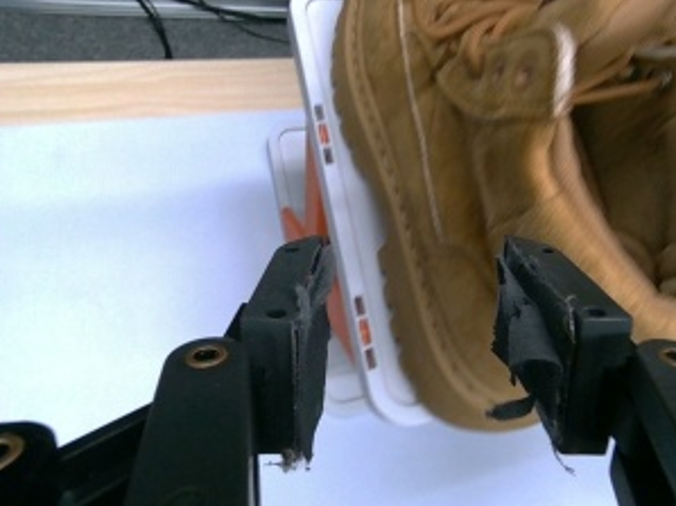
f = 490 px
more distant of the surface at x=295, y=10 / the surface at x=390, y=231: The surface at x=295, y=10
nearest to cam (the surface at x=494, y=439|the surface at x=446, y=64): The surface at x=446, y=64
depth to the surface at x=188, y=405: 0.062 m
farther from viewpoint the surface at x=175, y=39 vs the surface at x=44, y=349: The surface at x=175, y=39
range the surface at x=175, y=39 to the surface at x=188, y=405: 1.338 m
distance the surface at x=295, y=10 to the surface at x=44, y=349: 0.297 m
